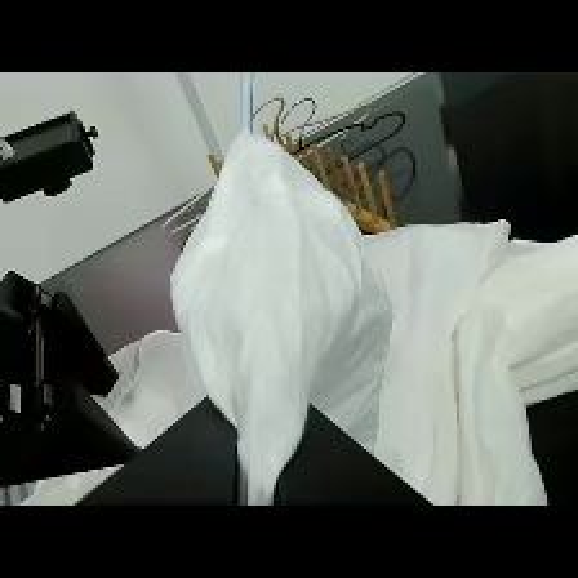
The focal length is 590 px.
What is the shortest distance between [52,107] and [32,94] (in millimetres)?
35

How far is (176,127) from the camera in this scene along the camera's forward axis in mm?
1052

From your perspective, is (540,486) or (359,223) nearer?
(540,486)

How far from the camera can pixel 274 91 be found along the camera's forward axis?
1.060 m

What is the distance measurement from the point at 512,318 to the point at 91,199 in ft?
2.491

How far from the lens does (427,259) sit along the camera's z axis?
59.5cm

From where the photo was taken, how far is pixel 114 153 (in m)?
1.027

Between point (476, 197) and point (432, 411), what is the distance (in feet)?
1.293

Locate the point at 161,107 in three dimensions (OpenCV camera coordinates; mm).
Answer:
(-154, -370, 1024)

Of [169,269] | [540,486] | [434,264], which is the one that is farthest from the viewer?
[169,269]

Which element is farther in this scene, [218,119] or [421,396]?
[218,119]

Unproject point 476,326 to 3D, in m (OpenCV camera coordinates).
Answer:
(0.195, 0.005, 0.511)

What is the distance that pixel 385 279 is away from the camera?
602 millimetres

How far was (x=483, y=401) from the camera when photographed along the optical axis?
1.481 feet

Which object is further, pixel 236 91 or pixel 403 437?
pixel 236 91

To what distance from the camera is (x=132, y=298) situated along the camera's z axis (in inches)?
34.79

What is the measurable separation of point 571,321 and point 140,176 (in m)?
0.770

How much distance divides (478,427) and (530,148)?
51.8 centimetres

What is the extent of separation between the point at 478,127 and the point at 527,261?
0.419 meters

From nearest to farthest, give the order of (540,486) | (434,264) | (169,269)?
(540,486) < (434,264) < (169,269)

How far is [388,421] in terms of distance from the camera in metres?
0.476

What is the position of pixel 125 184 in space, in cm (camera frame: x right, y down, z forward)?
(-22.3, -24.3, 105.7)

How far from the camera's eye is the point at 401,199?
0.811 m
